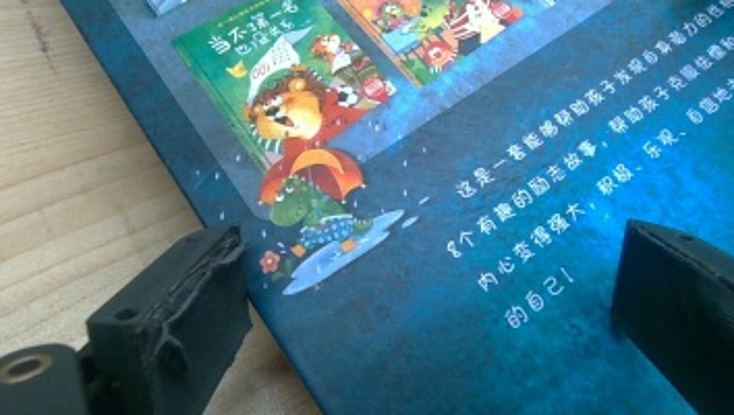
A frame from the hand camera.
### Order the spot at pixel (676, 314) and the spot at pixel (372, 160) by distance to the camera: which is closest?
the spot at pixel (676, 314)

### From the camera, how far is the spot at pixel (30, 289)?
122mm

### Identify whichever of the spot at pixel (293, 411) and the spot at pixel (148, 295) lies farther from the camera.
the spot at pixel (293, 411)

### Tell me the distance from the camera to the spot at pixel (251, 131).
114mm

